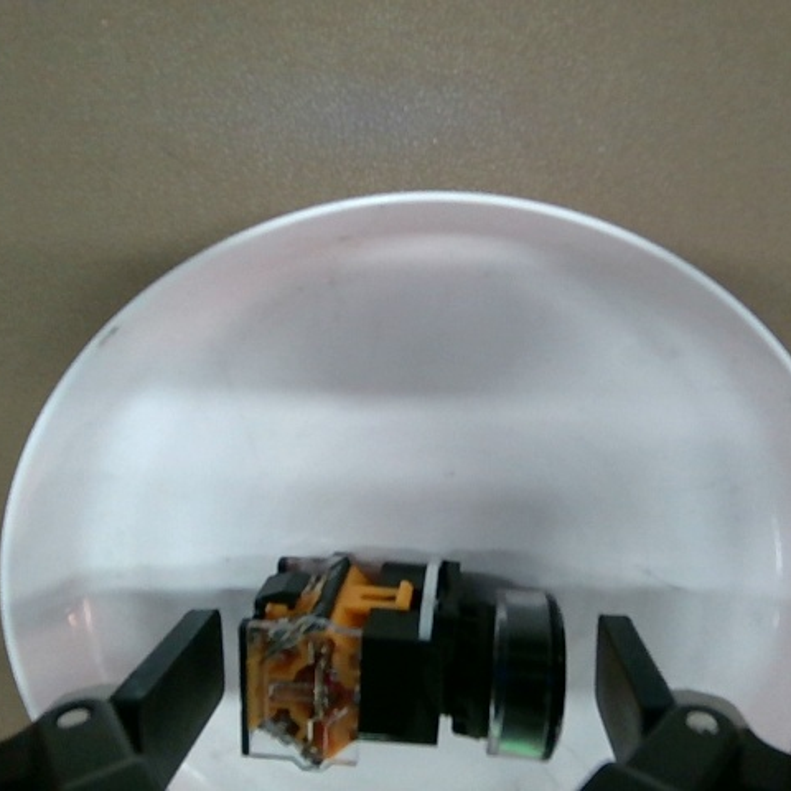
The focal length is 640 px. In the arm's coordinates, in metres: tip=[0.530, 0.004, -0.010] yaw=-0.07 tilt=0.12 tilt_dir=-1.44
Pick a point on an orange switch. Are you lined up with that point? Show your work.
Orange switch: pixel (396, 676)
Where the gripper would land: (415, 630)
Offset right in the picture ≈ -0.002 m
Offset up in the picture ≈ 0.012 m (measured parallel to the ground, though from here the point appears below the landing spot)
Picture right, in the arm's axes = (cos(yaw), sin(yaw)) = (cos(-0.07), sin(-0.07)) = (0.998, -0.070)
Picture up, in the arm's axes = (-sin(yaw), cos(yaw)) = (0.070, 0.998)
Move = offset right · picture right + offset up · picture up = -0.002 · (0.998, -0.070) + 0.012 · (0.070, 0.998) = (-0.001, 0.012) m
New position = tip + move = (0.530, 0.004) + (-0.001, 0.012) = (0.529, 0.016) m
Distance to move = √((-0.001)² + 0.012²) = 0.012 m
Lined up (within 0.02 m)? 0.012 < 0.02, so yes
